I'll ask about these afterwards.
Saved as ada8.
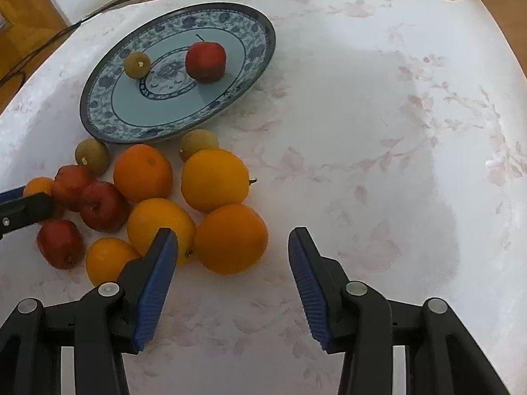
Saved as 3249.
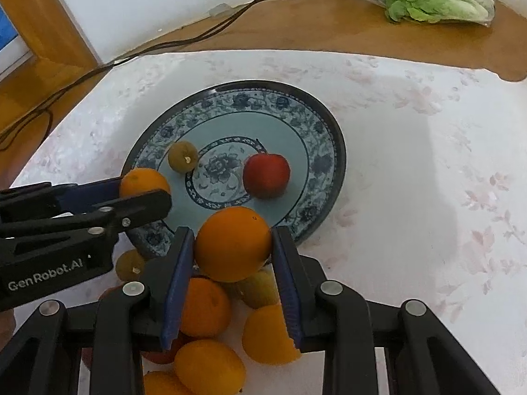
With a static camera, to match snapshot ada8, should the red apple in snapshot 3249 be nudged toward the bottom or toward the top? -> toward the top
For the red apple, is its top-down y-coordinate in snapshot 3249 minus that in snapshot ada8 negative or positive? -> positive
